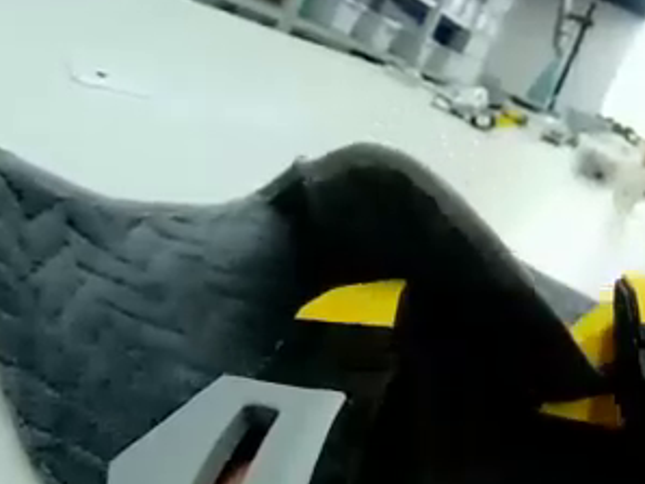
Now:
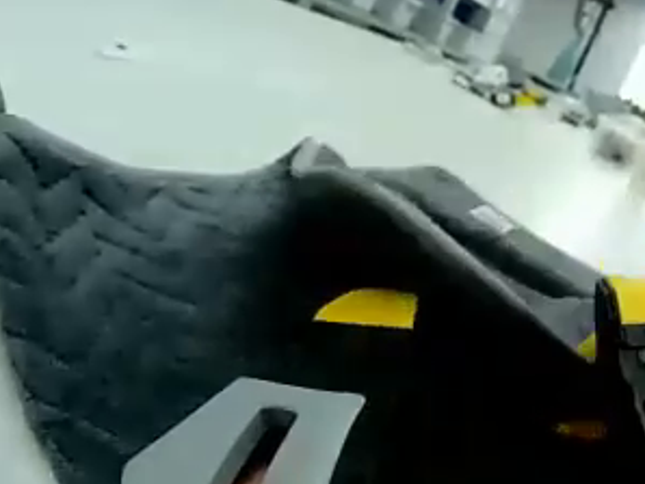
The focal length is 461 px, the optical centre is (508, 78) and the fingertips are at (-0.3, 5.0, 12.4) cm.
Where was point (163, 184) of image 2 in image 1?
[146, 215]
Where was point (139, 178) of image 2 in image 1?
[123, 209]
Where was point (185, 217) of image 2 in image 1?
[168, 247]
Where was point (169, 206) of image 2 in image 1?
[152, 236]
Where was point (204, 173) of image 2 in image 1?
[187, 203]
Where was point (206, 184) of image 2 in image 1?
[189, 214]
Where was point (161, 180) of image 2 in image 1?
[144, 211]
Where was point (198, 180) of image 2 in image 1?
[181, 210]
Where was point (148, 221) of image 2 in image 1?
[131, 251]
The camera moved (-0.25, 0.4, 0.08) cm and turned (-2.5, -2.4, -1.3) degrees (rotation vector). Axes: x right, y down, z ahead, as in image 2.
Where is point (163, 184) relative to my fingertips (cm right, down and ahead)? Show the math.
Same point in image 1: (146, 215)
Lens distortion: too large to triangulate
Estimated depth ≈ 15.6 cm
Right of the camera ≈ -15.1 cm
Down from the camera ≈ 4.7 cm
From the fingertips = (right, down, depth) − fingertips = (-15.1, 4.7, 15.6) − (-0.3, 5.0, 12.4) = (-14.8, -0.3, 3.2) cm
Between the fingers? no
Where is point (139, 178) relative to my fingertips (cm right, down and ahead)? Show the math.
Same point in image 1: (123, 209)
Lens distortion: too large to triangulate
Estimated depth ≈ 15.1 cm
Right of the camera ≈ -16.3 cm
Down from the camera ≈ 4.4 cm
From the fingertips = (right, down, depth) − fingertips = (-16.3, 4.4, 15.1) − (-0.3, 5.0, 12.4) = (-16.0, -0.6, 2.7) cm
Between the fingers? no
